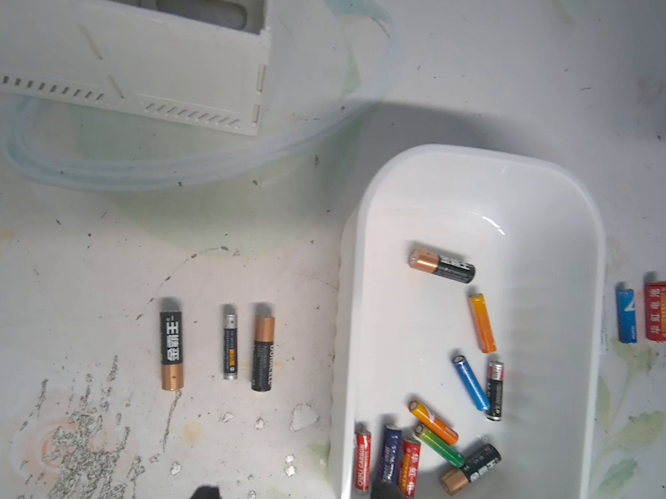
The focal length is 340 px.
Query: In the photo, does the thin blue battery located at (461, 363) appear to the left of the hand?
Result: No
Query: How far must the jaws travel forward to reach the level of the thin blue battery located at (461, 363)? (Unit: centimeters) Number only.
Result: 14.8
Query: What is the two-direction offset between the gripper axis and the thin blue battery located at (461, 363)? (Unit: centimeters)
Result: 12.5 right; 7.4 down
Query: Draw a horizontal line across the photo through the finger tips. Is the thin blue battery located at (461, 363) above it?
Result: Yes
